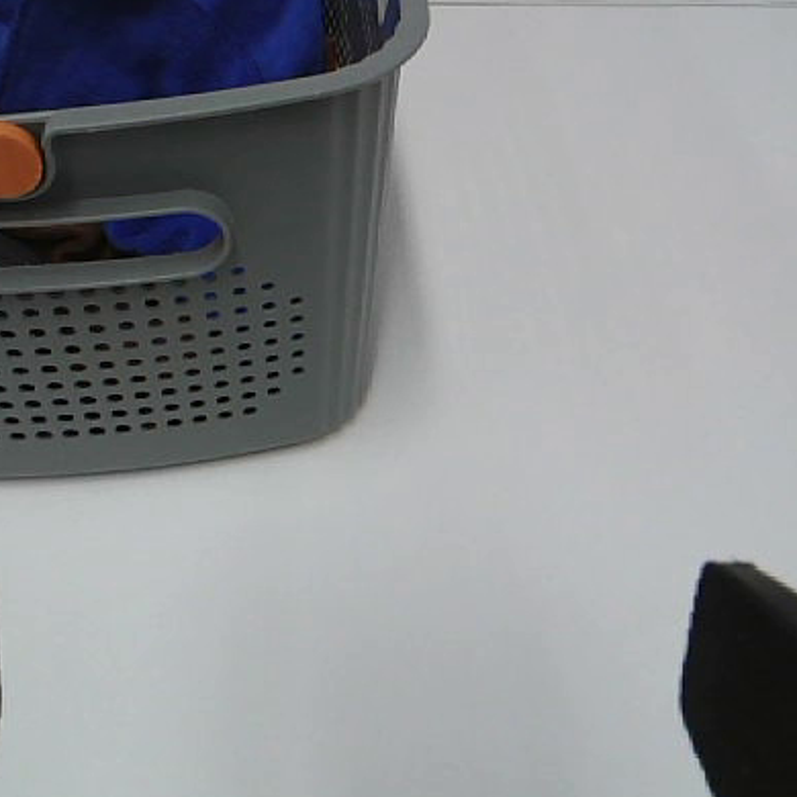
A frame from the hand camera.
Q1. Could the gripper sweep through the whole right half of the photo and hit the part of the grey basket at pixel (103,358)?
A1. No.

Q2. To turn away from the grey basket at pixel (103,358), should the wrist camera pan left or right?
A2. Right.

